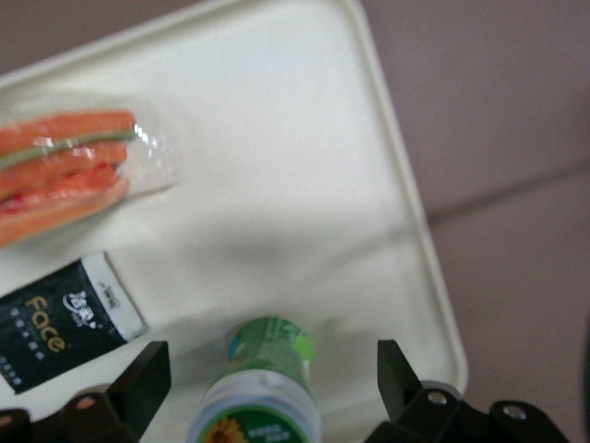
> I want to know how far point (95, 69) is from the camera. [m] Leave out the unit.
0.201
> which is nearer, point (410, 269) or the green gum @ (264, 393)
green gum @ (264, 393)
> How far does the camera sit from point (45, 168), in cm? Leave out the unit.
15.4
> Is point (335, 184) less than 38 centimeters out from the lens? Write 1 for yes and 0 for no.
1
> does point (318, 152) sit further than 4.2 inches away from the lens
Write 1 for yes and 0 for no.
1
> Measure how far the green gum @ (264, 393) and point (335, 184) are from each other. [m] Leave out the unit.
0.121
